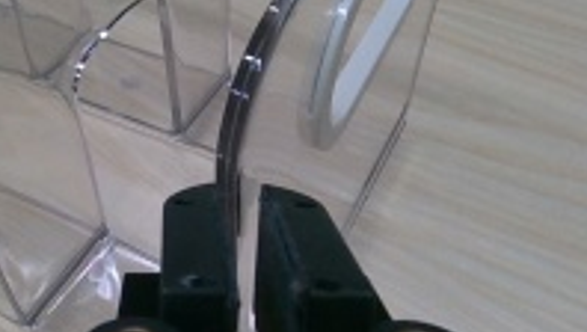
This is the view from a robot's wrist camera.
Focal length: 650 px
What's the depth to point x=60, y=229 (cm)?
23.2 cm

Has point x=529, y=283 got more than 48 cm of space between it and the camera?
No

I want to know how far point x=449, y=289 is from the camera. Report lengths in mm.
229 mm

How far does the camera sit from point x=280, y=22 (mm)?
89 mm

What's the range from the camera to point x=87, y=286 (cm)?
21.9 cm

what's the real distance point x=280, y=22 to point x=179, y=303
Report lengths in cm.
4.0 cm

